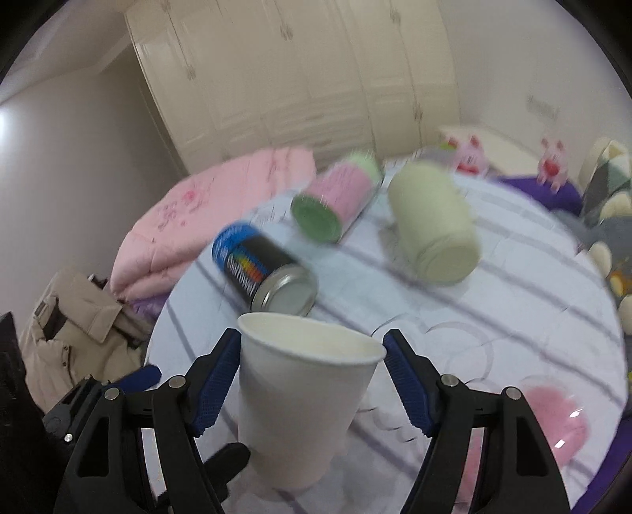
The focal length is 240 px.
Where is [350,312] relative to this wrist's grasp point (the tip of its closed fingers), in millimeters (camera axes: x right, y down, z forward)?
(33, -1, 77)

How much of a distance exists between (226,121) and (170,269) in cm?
139.5

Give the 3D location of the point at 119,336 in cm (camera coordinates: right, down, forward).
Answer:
(-61.7, 20.9, 58.9)

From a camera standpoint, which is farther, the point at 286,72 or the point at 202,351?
the point at 286,72

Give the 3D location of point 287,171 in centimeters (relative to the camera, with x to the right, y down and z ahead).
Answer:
(-11.3, -47.8, 109.7)

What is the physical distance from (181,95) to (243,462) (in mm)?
2210

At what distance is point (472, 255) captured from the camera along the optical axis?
16.8 centimetres

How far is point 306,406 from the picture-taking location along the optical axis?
0.080m

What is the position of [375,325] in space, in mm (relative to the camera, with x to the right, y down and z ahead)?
(53, 44, 190)

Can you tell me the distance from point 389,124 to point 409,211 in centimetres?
180.8

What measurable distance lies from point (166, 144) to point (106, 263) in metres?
1.875

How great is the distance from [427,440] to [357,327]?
0.107 m

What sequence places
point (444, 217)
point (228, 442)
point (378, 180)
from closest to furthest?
point (228, 442), point (444, 217), point (378, 180)

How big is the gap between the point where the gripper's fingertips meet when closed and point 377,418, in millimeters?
76

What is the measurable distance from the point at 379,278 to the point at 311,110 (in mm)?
1772

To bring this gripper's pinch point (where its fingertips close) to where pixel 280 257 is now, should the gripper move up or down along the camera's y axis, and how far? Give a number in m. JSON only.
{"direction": "up", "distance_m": 0.047}

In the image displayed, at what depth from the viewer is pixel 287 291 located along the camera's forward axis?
187 millimetres

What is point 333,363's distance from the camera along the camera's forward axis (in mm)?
77

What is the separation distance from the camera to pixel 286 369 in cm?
8.0

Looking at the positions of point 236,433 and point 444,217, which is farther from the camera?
point 444,217

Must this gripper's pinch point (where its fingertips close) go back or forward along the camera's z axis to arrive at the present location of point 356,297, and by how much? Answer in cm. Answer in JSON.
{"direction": "forward", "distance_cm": 8.7}

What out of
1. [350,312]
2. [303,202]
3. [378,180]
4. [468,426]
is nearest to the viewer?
[468,426]

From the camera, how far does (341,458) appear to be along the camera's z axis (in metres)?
0.123

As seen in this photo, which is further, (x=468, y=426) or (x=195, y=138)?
(x=195, y=138)

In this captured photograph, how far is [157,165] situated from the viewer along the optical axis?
8.313 feet

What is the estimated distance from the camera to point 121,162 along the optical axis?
6.392 ft

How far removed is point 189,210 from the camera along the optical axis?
3.029 feet
